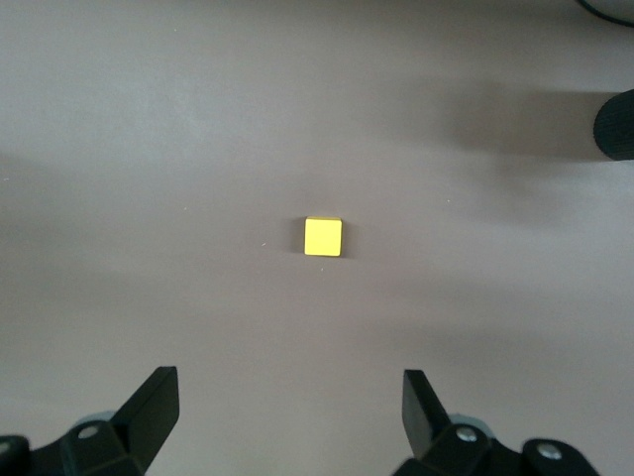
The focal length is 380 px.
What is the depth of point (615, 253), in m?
0.572
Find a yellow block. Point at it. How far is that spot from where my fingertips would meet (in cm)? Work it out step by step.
Where the fingertips would meet: pixel (294, 379), depth ≈ 16.4 cm
Yellow block: pixel (322, 242), depth ≈ 53.5 cm
Forward = object depth - fingertip depth = 53.5 - 16.4 = 37.1 cm
Right of the fingertips ≈ 1.5 cm
Down from the fingertips ≈ -5.6 cm
Straight-line distance = √(forward² + right² + down²) = √(37.1² + 1.5² + (-5.6)²) = 37.6 cm
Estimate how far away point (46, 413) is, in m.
0.639
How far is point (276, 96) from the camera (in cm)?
55.2
